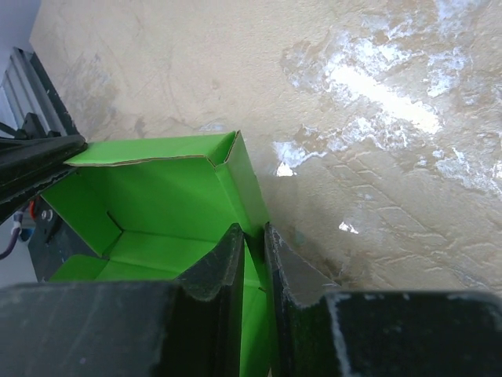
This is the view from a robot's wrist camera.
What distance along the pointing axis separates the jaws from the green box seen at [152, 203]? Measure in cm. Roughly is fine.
3

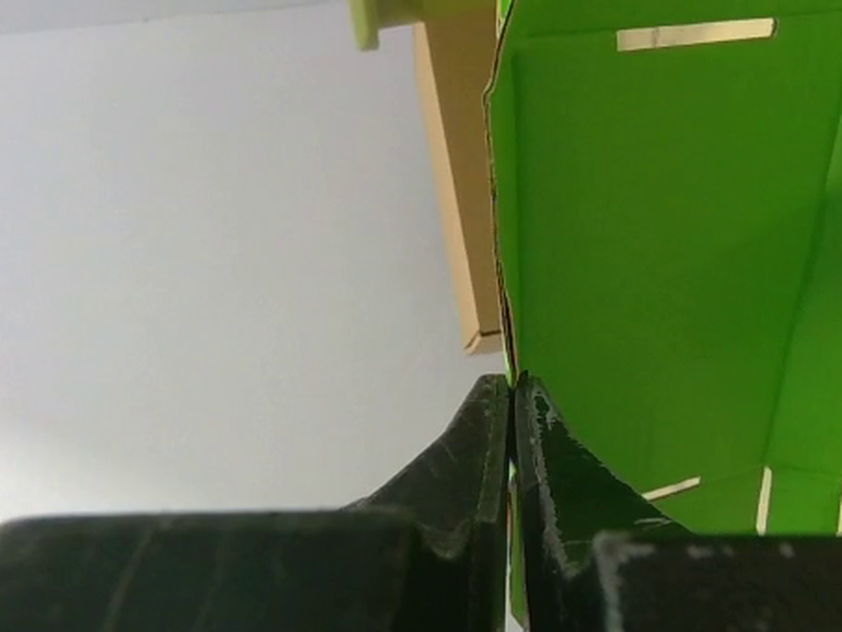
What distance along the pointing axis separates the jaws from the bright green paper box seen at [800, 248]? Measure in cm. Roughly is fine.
4

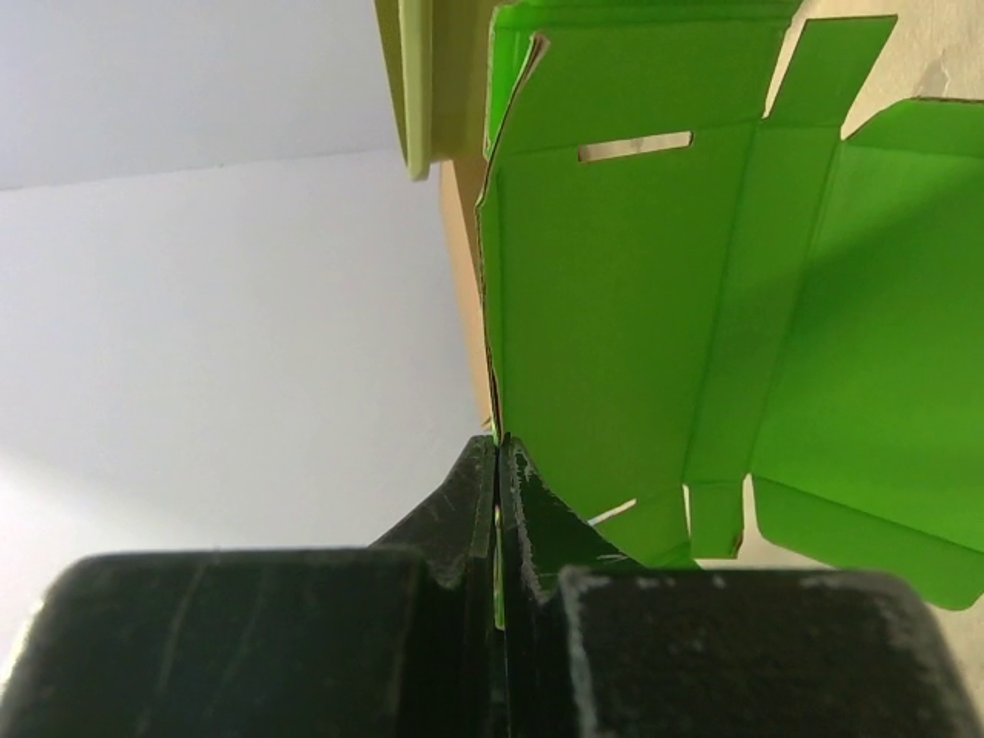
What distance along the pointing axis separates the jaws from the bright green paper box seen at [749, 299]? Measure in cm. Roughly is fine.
4

